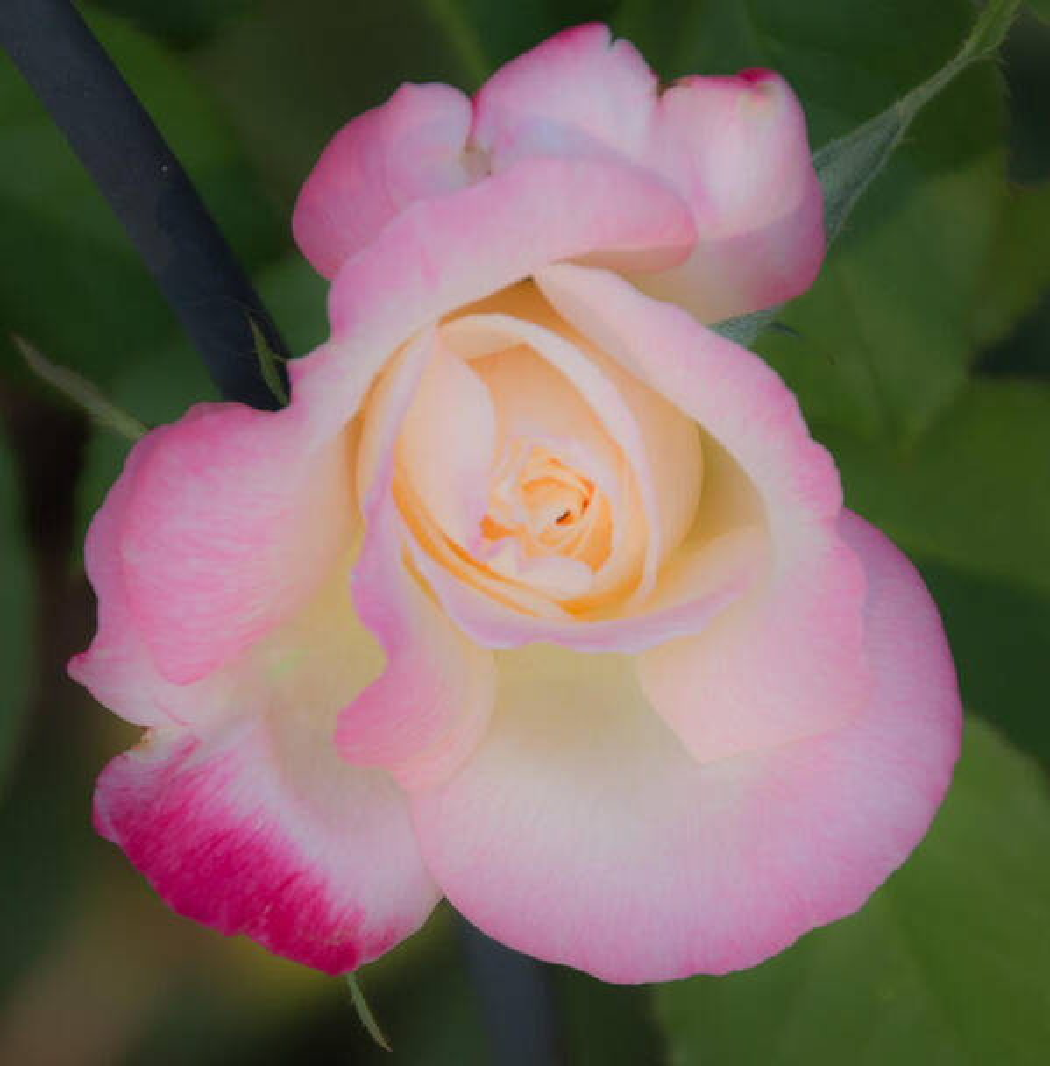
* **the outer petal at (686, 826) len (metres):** 0.058
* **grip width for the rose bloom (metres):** 0.092
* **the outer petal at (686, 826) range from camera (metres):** 0.227
